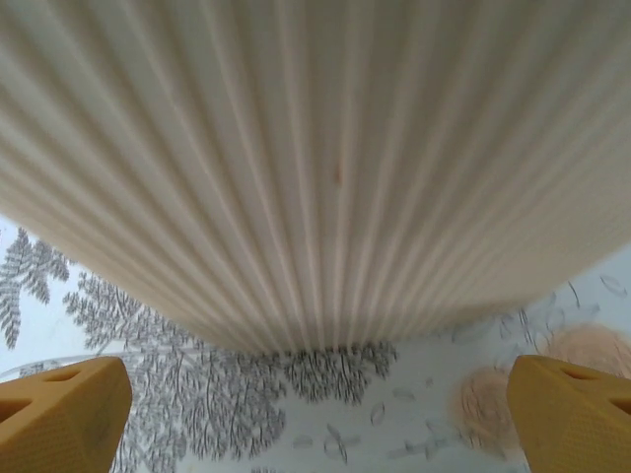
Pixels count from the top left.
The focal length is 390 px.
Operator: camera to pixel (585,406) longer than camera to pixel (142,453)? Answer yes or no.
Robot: No
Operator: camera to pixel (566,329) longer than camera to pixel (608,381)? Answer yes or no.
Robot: Yes
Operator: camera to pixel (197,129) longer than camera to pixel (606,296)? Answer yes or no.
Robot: No
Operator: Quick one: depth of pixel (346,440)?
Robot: 14.0 centimeters
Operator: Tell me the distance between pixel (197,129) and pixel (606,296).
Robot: 18.3 centimeters
